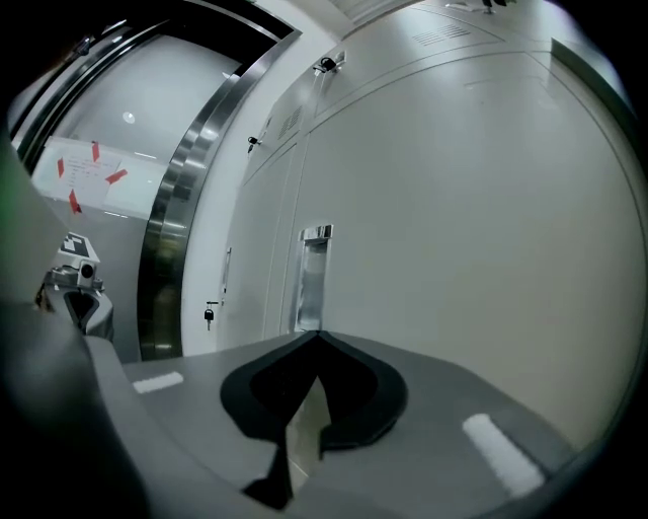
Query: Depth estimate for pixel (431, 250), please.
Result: Estimated at 7 cm.
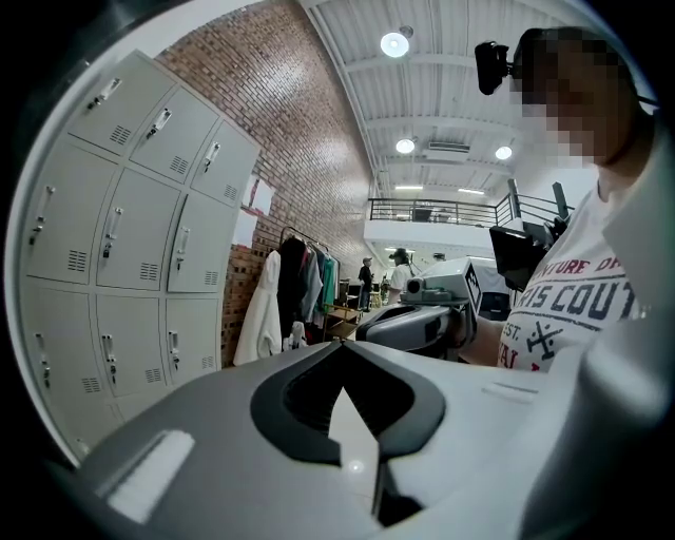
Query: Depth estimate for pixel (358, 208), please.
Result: Estimated at 470 cm.
